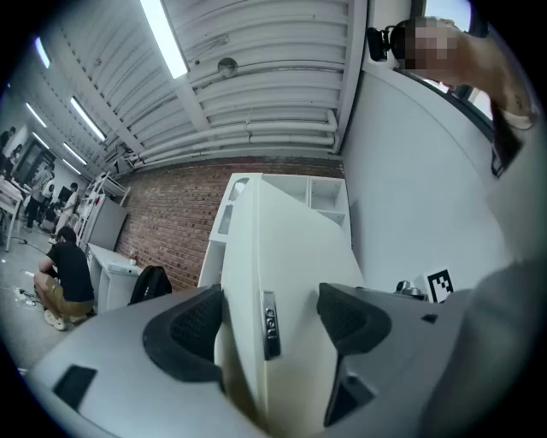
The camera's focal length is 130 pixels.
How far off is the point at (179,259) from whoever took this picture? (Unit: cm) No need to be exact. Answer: 124
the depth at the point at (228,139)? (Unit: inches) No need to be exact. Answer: 60
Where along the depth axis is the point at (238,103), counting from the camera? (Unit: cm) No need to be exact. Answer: 136
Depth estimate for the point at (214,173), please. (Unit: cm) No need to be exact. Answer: 172
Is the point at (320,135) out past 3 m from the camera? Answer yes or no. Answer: no
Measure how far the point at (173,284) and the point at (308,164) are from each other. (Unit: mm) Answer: 2146
